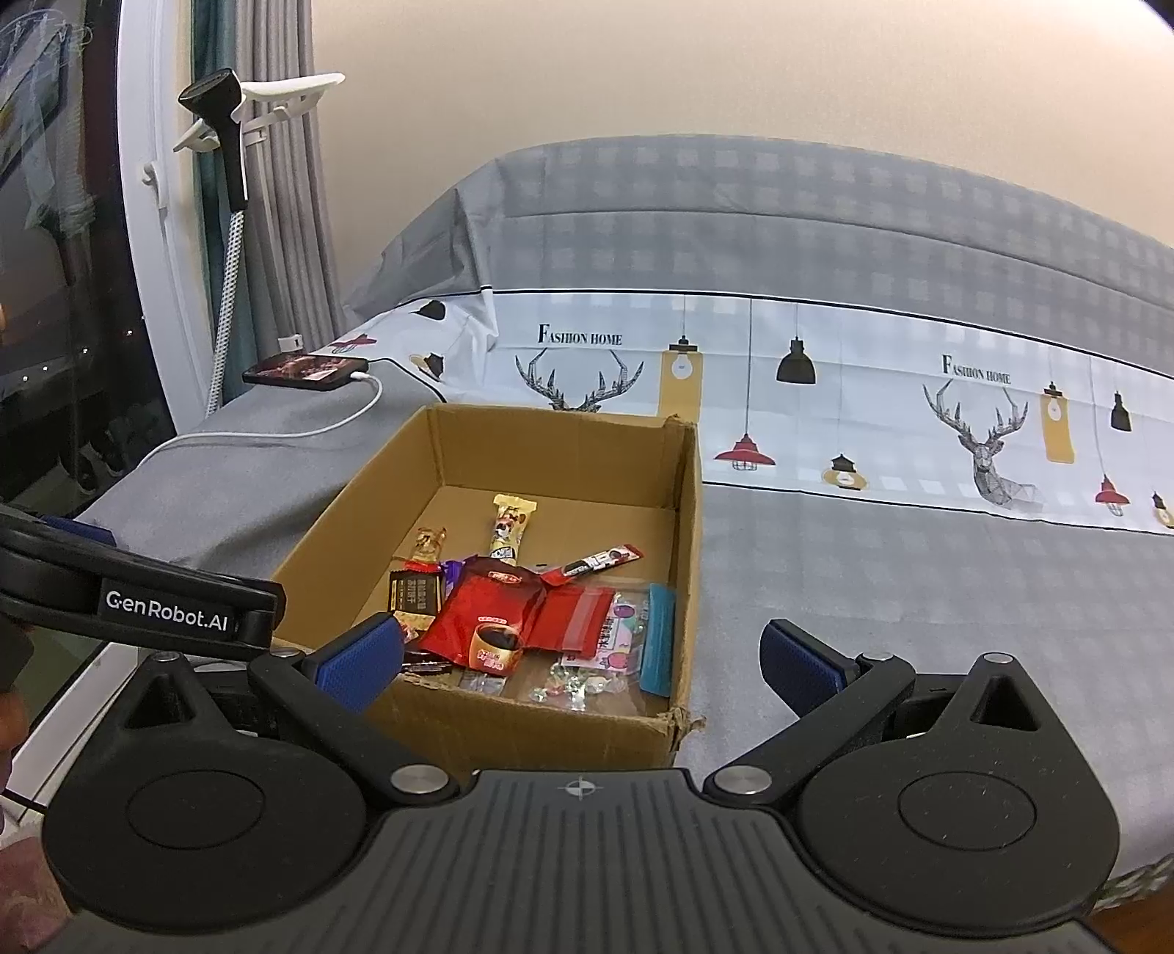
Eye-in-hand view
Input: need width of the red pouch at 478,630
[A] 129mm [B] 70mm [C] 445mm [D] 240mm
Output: B
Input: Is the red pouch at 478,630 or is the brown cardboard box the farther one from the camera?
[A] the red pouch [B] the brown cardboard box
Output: B
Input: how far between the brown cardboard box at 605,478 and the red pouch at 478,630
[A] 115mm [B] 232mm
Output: B
